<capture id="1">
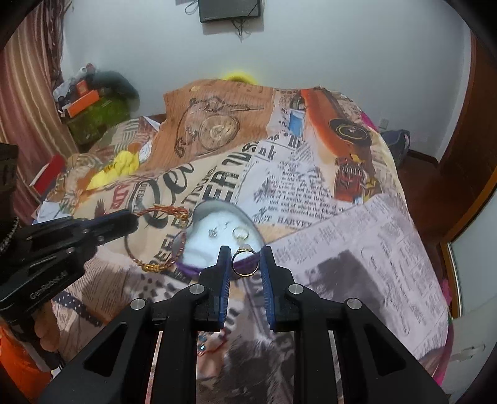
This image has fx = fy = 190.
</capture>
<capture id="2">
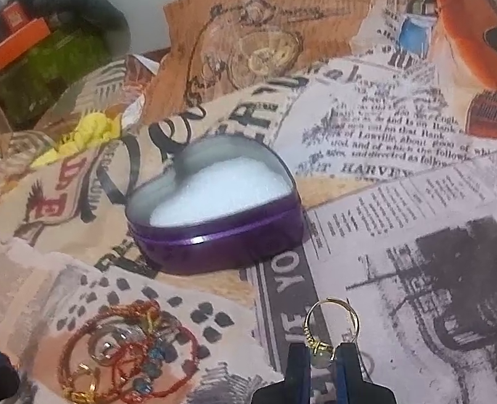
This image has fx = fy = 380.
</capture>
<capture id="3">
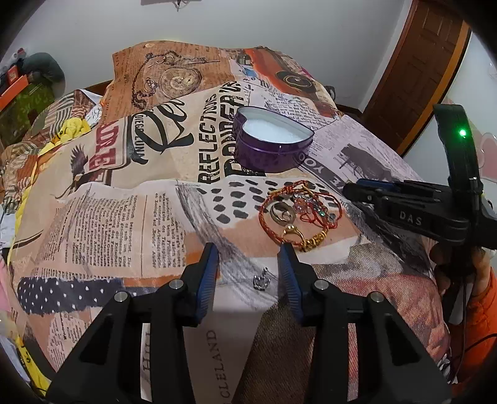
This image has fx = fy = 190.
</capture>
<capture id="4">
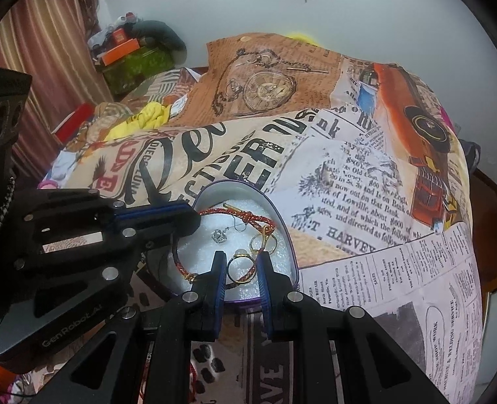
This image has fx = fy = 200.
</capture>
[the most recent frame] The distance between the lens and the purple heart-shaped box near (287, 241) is 13.2 cm.
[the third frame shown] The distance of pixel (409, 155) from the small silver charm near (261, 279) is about 135.9 cm.
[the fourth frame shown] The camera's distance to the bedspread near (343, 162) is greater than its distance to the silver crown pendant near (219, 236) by 5.9 cm.
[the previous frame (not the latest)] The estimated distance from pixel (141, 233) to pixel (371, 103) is 239.8 cm.
